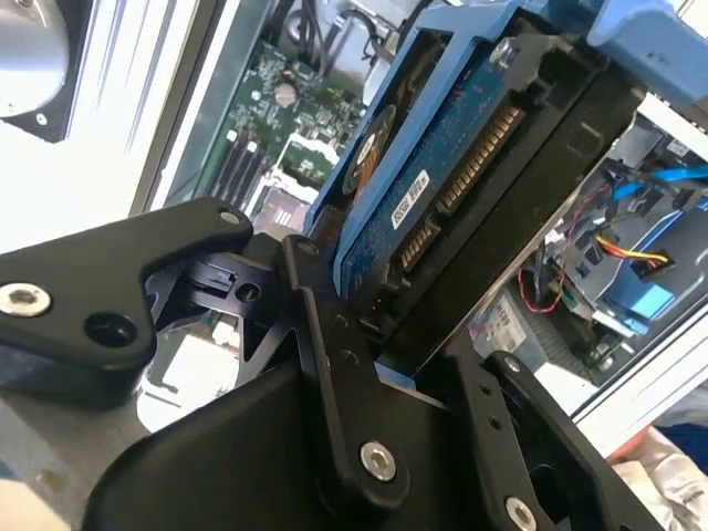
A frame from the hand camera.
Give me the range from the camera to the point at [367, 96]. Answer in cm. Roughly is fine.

33 centimeters.

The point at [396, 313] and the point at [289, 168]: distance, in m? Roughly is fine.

0.36 meters.

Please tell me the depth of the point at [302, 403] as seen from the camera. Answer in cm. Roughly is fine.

8 centimeters.

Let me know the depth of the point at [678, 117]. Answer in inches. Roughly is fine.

11 inches.

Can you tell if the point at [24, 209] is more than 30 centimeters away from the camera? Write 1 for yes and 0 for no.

1

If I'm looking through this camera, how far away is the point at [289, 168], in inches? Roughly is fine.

17 inches.

